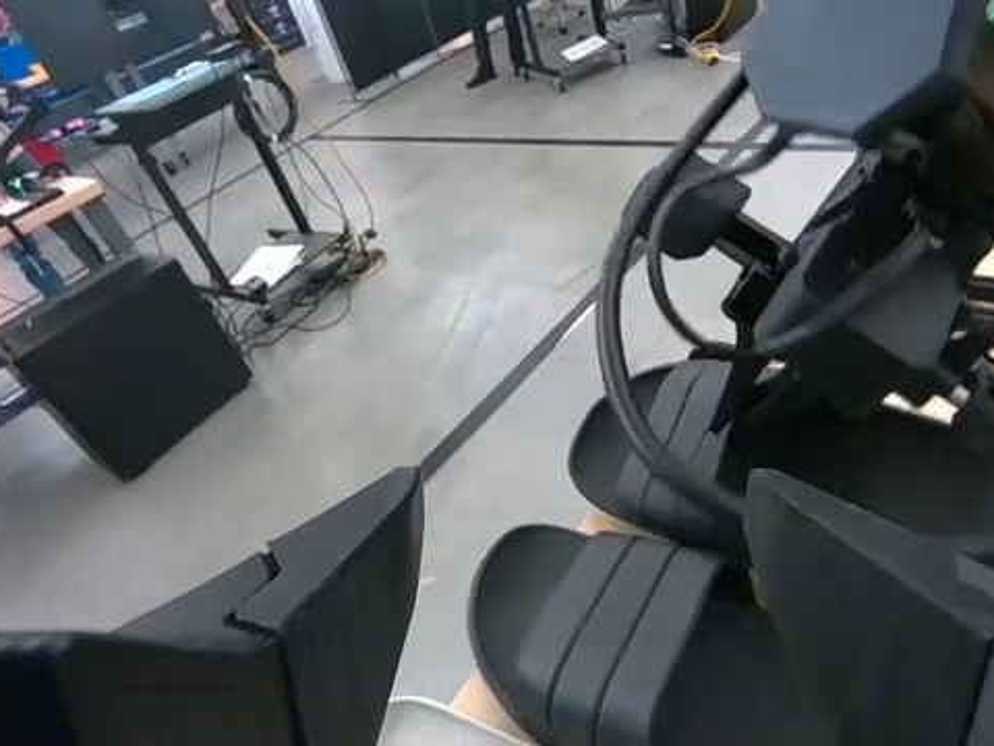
[request] Please give the three-axis offset from the jaws to the black slide near (x=628, y=649). Reply in plain English.
[reply] 3.6 cm right, 16.2 cm down and 14.5 cm forward in the hand's frame.
